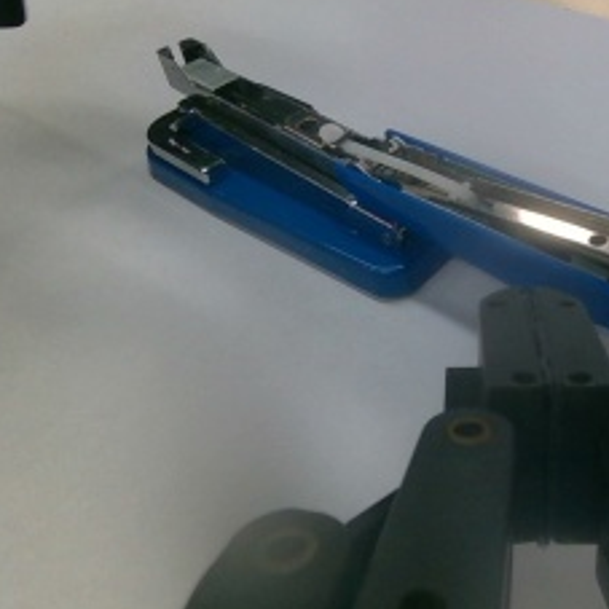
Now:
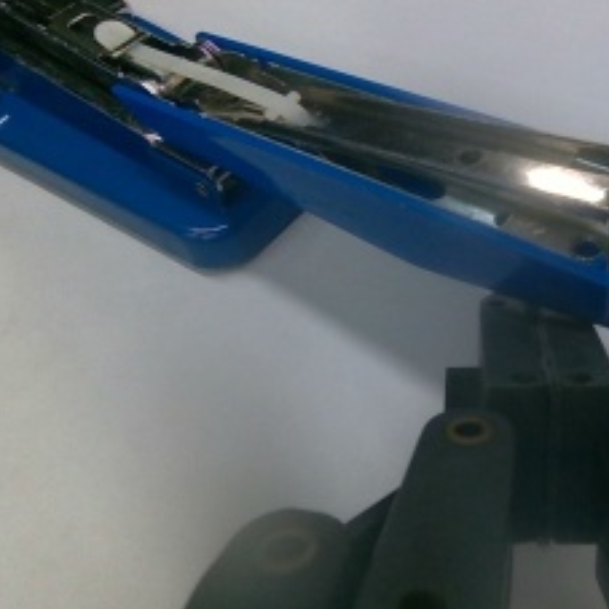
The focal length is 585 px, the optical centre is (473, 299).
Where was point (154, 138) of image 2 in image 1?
[354, 203]
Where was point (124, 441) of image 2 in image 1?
[334, 412]
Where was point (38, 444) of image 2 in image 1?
[274, 411]
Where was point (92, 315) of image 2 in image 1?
[302, 327]
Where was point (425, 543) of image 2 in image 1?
on the gripper
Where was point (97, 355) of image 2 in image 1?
[309, 354]
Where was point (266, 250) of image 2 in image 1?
[425, 286]
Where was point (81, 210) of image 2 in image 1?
[286, 255]
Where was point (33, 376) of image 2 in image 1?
[265, 367]
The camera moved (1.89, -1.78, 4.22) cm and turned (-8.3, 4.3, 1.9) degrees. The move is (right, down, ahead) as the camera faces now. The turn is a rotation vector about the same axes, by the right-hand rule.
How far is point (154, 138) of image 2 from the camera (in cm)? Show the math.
In image 1: (354, 203)
Lens distortion: small
Without the rotation = (354, 203) rotated by (8.3, -4.3, -1.9) degrees = (298, 115)
Shift in x = 298 − 154 = 144 px
Pixels from centre = 298 − 473 = -175 px
Depth = (focal length × move right − pixels from centre × move ahead) ÷ shift = (585 × 1.89 − (-175) × 4.22) ÷ 144 = (1105.65 − (-738.5)) ÷ 144 = 1844.15 ÷ 144 = 12.8 cm
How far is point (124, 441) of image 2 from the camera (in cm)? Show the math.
In image 1: (334, 412)
Lens distortion: small
Without the rotation = (334, 412) rotated by (8.3, -4.3, -1.9) degrees = (292, 333)
Shift in x = 292 − 124 = 168 px
Pixels from centre = 292 − 473 = -181 px
Depth = (focal length × move right − pixels from centre × move ahead) ÷ shift = (585 × 1.89 − (-181) × 4.22) ÷ 168 = (1105.65 − (-763.82)) ÷ 168 = 1869.47 ÷ 168 = 11.1 cm
